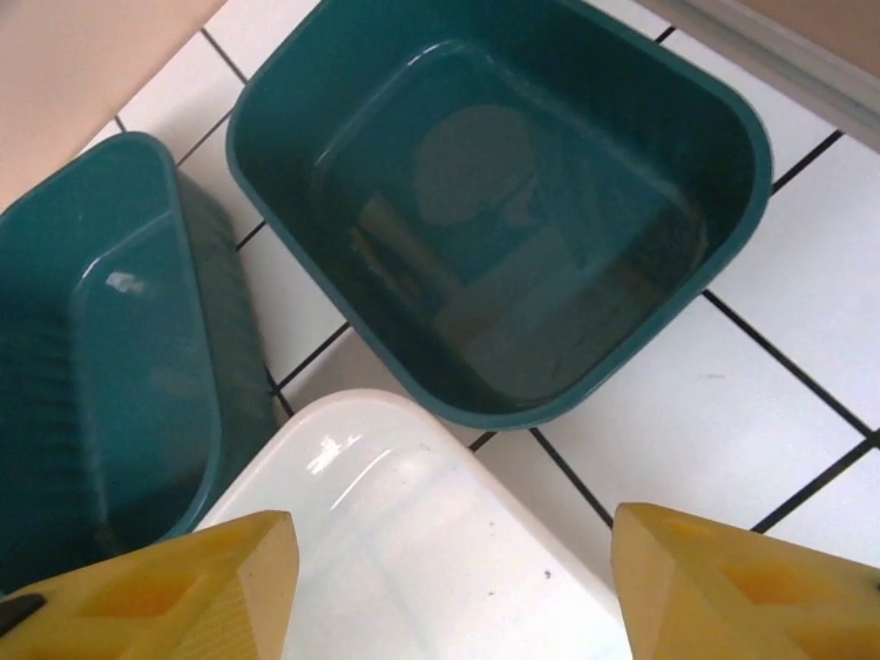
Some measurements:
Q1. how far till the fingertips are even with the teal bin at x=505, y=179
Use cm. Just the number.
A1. 23.3

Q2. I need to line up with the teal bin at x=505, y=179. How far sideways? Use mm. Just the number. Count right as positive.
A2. +33

